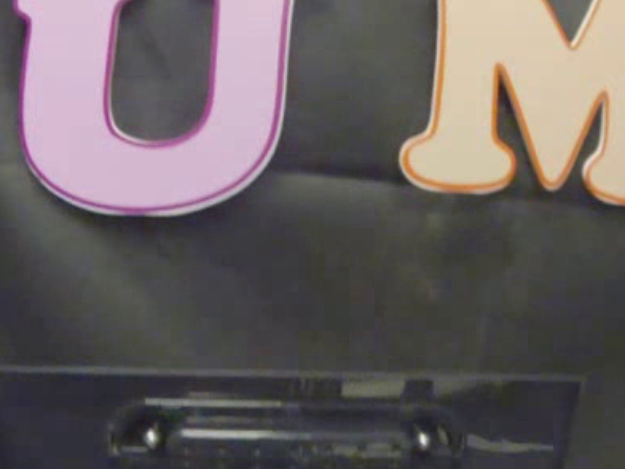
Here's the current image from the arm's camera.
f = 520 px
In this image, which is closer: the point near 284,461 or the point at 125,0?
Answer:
the point near 284,461
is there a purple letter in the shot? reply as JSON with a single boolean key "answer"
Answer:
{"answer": true}
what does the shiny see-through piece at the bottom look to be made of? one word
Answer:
plastic
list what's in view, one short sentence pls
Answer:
Two partly cut-off decorative letters on a dark backing, with a shiny clear piece along the bottom.
